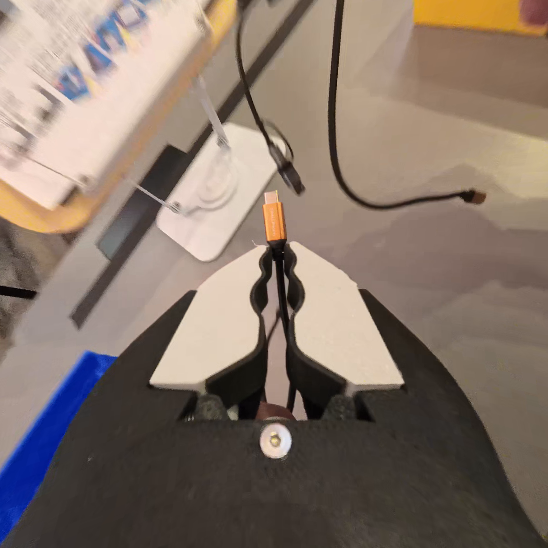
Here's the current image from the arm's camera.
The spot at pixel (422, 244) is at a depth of 0.27 m.
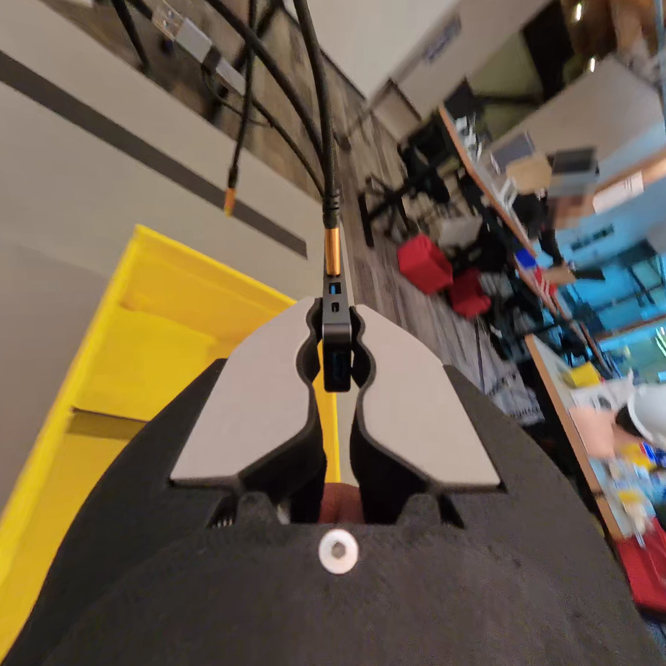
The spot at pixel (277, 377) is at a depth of 0.09 m.
